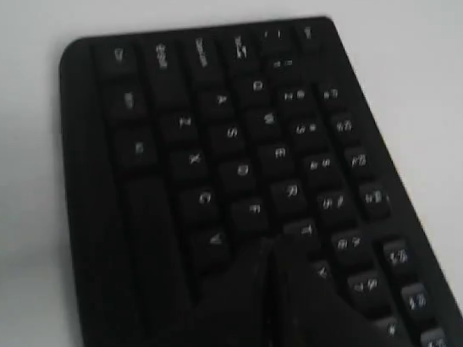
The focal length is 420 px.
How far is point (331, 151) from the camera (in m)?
0.19
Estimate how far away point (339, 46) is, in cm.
22.2
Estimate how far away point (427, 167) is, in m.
0.22
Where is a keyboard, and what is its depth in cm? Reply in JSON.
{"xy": [212, 139], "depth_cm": 18.2}
